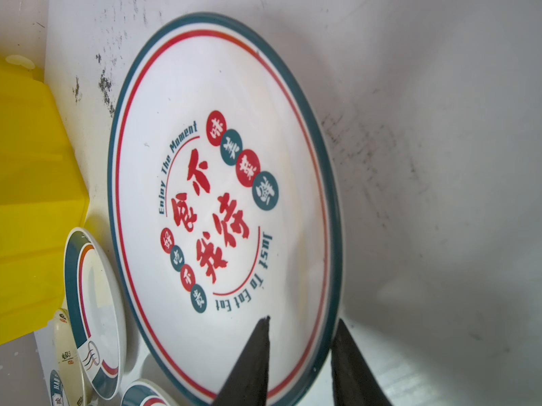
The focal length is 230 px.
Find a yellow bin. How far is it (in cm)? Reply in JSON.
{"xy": [31, 190], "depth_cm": 24.3}
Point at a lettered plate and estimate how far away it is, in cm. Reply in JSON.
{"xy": [225, 207], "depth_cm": 13.5}
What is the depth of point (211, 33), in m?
0.109
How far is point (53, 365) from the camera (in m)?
0.518
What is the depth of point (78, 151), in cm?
29.1
